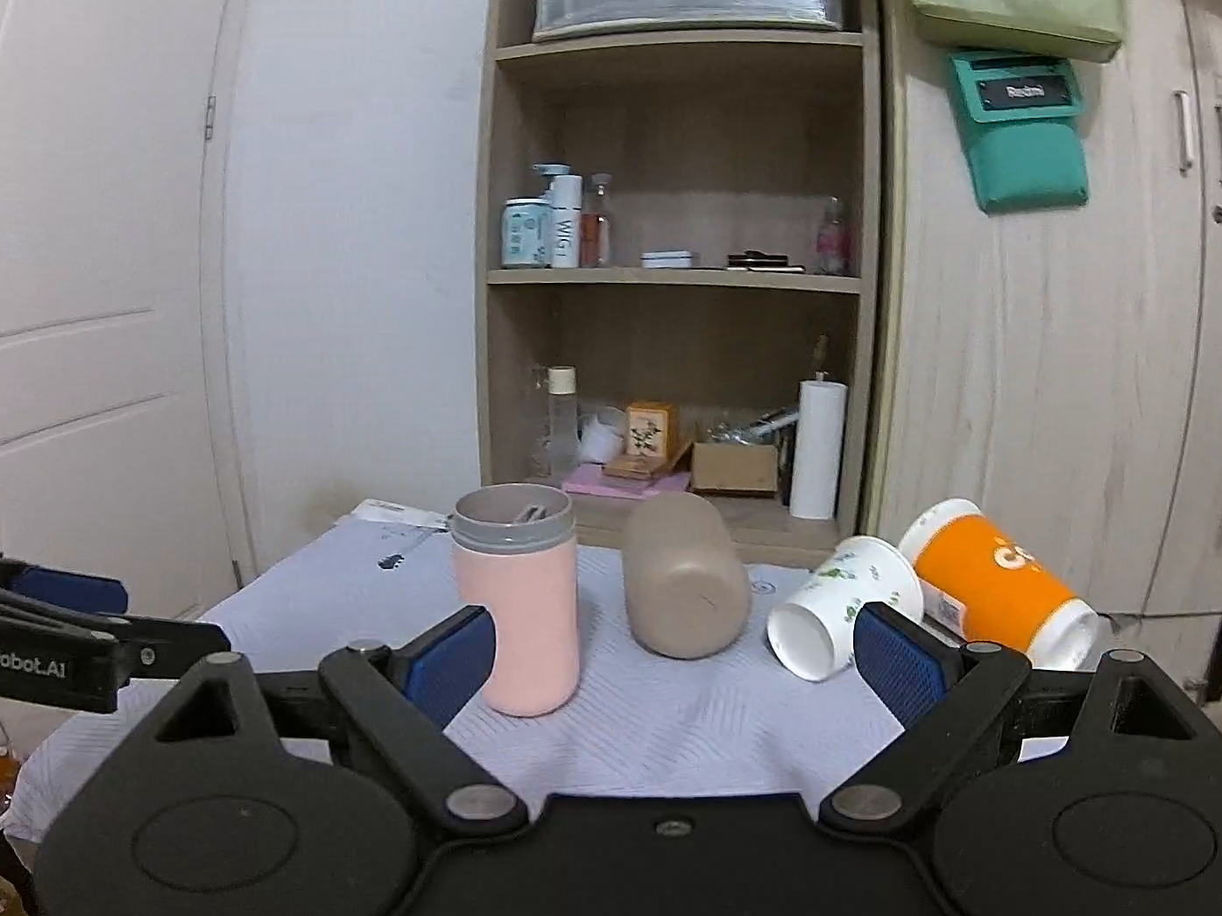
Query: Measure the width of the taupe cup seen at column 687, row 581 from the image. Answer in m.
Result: 0.071 metres
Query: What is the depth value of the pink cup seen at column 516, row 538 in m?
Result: 0.283 metres
